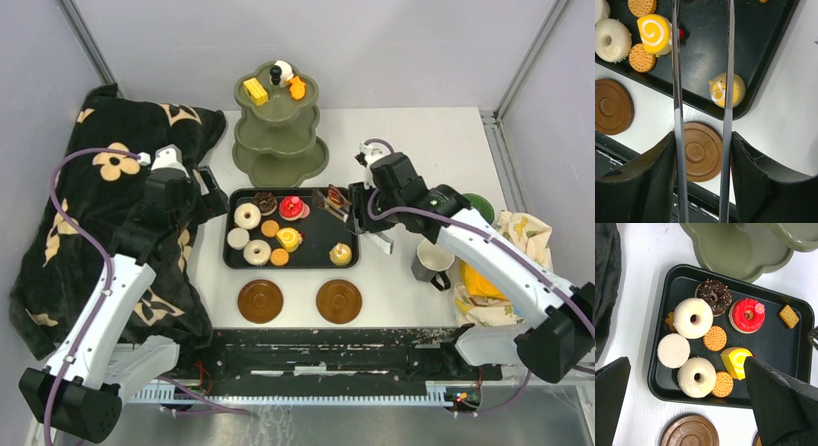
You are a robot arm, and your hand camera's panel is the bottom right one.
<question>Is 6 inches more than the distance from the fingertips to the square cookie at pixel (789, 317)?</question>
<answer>No.</answer>
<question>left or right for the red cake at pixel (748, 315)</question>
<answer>Right.</answer>
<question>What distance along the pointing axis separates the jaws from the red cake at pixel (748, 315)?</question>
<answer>8.1 inches.</answer>
